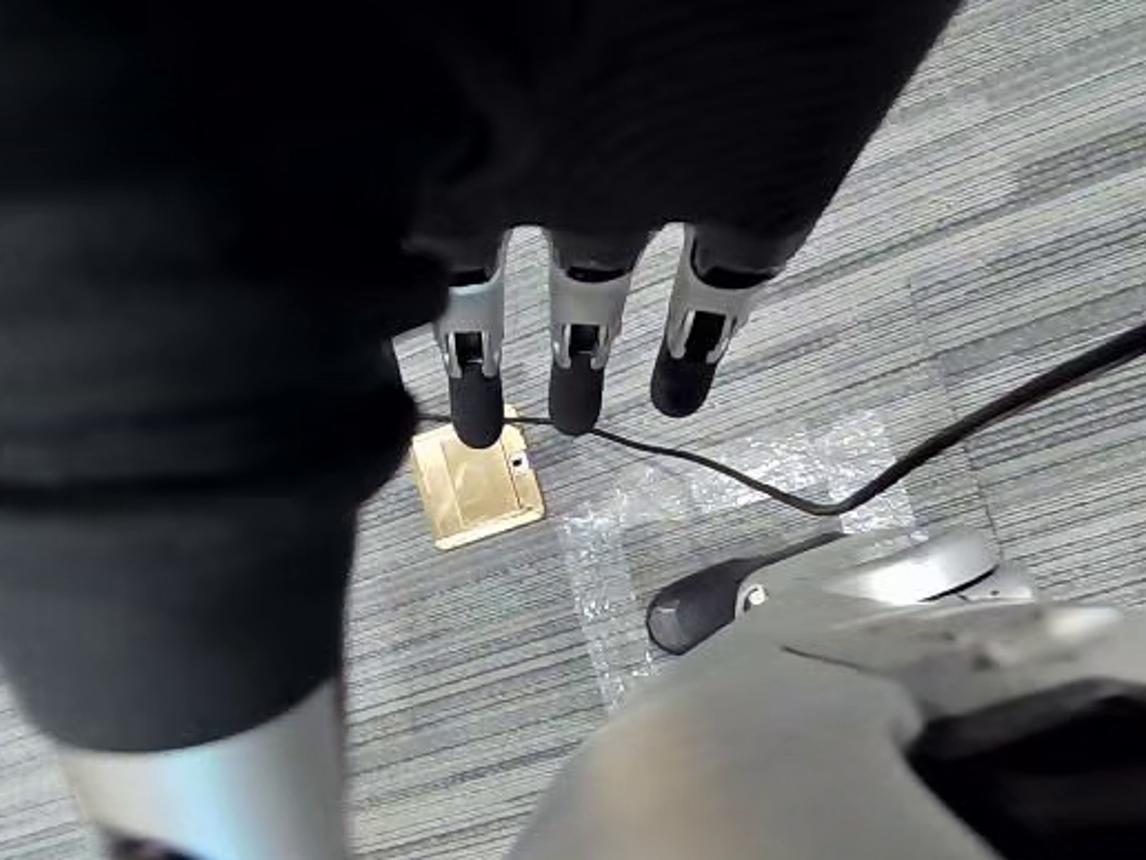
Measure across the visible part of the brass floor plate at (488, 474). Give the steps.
Physical size: about 11.6 cm
Opposite edges: (420, 496), (530, 461)
Size in pixels = sqrt((530 - 420)^2 + (496 - 461)^2) = 115 px
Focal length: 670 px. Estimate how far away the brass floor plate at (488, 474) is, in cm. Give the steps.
Depth = focal length * physical size / size in pixels = 670 * 11.6 / 115 = 67.6 cm
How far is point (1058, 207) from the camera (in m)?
0.583
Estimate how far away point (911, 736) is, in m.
0.098
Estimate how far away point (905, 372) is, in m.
0.596
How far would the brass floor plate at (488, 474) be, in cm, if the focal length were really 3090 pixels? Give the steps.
Depth = focal length * physical size / size in pixels = 3090 * 11.6 / 115 = 311.7 cm
